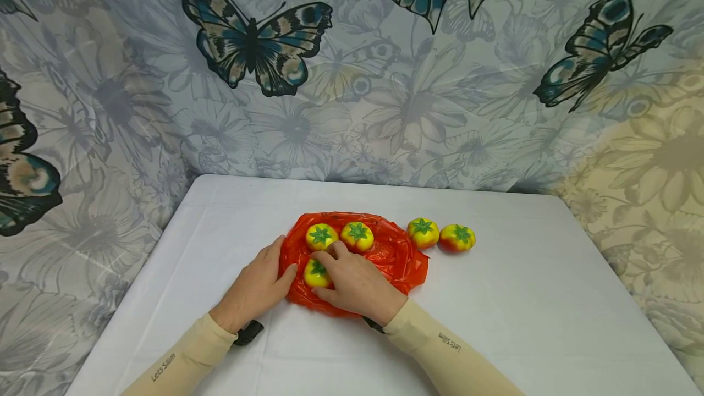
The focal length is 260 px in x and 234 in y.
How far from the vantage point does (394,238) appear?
0.559m

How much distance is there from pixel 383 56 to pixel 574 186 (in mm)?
621

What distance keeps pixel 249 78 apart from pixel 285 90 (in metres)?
0.067

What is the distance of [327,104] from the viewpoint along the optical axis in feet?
1.753

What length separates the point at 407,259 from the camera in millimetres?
507

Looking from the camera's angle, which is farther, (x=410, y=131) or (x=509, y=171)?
(x=509, y=171)

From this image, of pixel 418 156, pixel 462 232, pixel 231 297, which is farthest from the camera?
pixel 418 156

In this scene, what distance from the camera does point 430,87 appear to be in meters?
0.486

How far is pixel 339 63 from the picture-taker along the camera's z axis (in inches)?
18.75

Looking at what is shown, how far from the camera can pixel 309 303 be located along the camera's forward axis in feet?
1.485

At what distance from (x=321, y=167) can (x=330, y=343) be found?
0.432 metres

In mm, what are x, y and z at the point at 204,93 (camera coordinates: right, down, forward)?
(-271, -226, 499)

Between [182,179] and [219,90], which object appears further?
[182,179]

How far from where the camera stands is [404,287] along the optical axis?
0.463 metres

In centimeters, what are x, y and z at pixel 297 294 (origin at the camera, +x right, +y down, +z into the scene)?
(-8.3, 19.0, 45.6)

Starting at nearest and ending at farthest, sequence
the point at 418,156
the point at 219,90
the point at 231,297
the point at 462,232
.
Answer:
the point at 231,297, the point at 219,90, the point at 462,232, the point at 418,156

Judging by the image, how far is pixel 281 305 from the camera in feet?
1.564

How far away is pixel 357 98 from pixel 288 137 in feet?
0.581

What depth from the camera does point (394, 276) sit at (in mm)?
519

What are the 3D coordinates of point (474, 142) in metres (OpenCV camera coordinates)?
(0.294, -0.137, 0.578)

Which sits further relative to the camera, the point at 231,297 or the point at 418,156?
the point at 418,156

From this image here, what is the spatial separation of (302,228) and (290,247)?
60 mm

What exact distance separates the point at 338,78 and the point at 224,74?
20.5 cm
